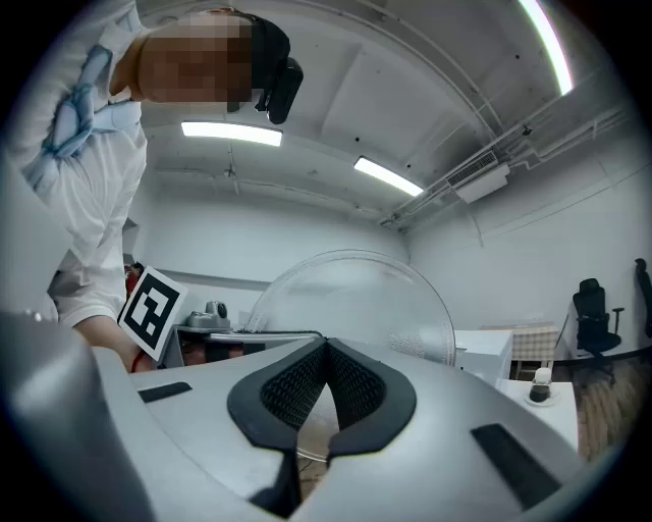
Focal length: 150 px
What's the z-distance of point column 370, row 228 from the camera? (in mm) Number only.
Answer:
3352
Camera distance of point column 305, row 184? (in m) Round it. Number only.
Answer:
2.50
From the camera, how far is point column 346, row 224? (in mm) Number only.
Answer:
3123
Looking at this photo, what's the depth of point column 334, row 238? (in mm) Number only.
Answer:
2940
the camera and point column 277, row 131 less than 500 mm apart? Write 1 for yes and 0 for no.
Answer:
0
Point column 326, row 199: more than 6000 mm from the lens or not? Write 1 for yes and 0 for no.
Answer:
0
